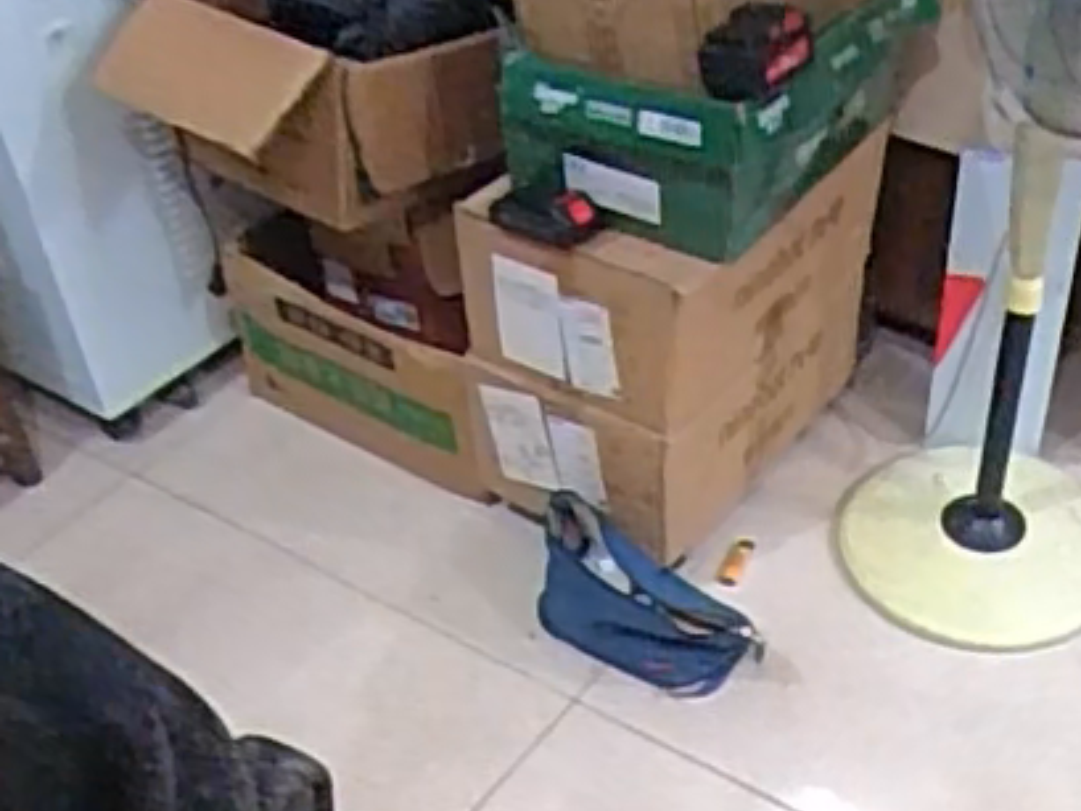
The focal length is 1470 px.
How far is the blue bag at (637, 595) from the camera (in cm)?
194.3
